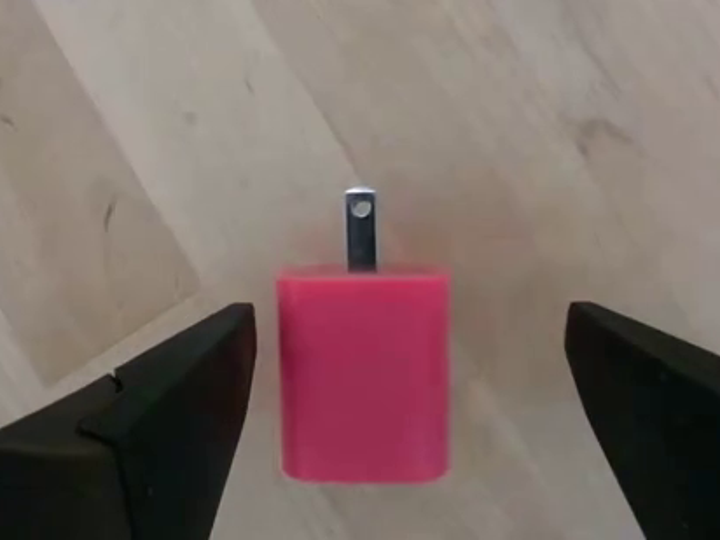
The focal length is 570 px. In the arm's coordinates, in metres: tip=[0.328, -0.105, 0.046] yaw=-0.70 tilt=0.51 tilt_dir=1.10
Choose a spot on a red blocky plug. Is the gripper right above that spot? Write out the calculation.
Red blocky plug: at (366, 373)
Going straight down, the gripper lands at: (410, 323)
Gap right in the image ≈ -0.009 m
Gap up in the image ≈ -0.008 m
Image right, in the arm's axes = (cos(yaw), sin(yaw)) = (cos(-0.70), sin(-0.70)) = (0.765, -0.644)
Image up, in the arm's axes = (-sin(yaw), cos(yaw)) = (0.644, 0.765)
Move = gap right * image right + gap up * image up = -0.009 * (0.765, -0.644) + (-0.008) * (0.644, 0.765) = (-0.012, 0.000) m
New position = tip + move = (0.328, -0.105) + (-0.012, 0.000) = (0.316, -0.105) m
Length of the move = sqrt((-0.012)^2 + 0.000^2) = 0.012 m
Lined up (within 0.02 m)? 0.012 < 0.02, so yes
